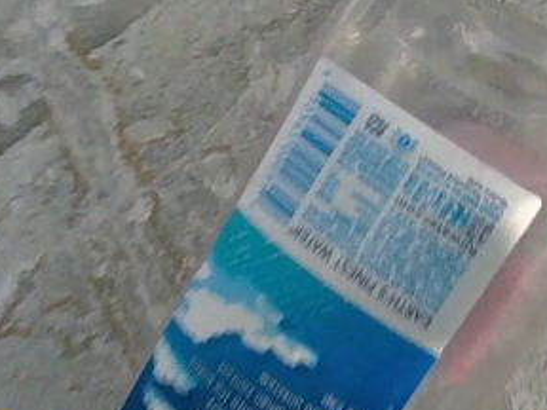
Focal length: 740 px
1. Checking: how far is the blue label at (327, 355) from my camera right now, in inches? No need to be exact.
About 5 inches.
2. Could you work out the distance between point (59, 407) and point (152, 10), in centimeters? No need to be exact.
About 11 centimeters.
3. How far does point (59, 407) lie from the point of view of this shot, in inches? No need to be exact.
About 8 inches.
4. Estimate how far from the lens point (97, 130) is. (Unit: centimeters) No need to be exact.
About 20 centimeters.
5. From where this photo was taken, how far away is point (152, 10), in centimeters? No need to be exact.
About 19 centimeters.
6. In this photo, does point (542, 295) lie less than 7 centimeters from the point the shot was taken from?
No.
